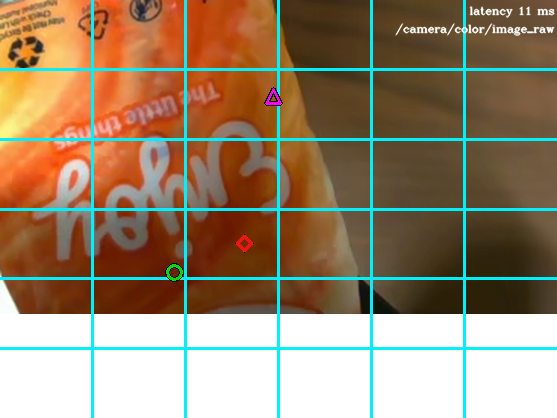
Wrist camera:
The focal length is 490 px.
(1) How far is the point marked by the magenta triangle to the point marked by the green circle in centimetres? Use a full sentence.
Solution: The distance separating the point marked by the magenta triangle and the point marked by the green circle is roughly 2.7 cm.
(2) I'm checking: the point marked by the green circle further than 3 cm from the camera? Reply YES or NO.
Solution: YES
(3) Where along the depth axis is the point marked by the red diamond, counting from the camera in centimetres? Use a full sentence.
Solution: Relative to the camera, the point marked by the red diamond sits at a depth of 6.6 cm.
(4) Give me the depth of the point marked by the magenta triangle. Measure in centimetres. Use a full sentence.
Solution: Seen from the camera, the point marked by the magenta triangle lies at a depth of 6.9 cm.
